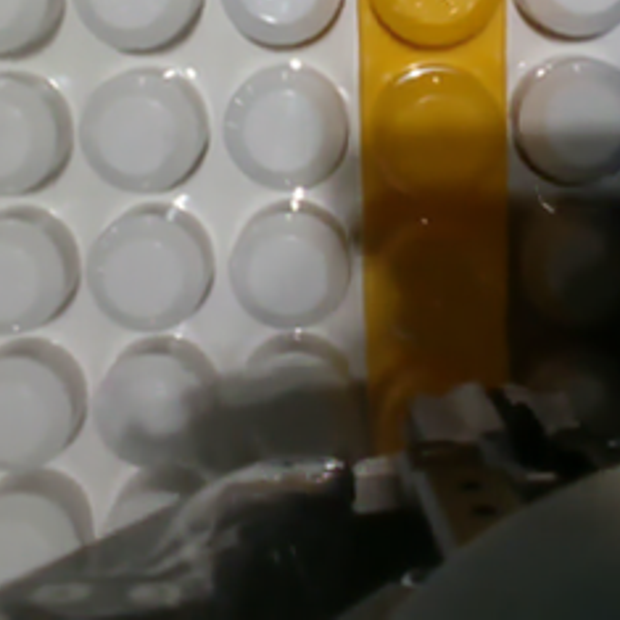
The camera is 0.269 m above the work surface.
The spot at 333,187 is 0.000 m above the work surface.
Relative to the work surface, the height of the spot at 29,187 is 0.017 m.
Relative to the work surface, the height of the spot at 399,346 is 0.016 m.
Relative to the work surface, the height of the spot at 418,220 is 0.017 m.
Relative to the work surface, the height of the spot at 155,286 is 0.016 m.
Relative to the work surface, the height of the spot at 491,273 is 0.017 m.
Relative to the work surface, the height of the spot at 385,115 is 0.020 m.
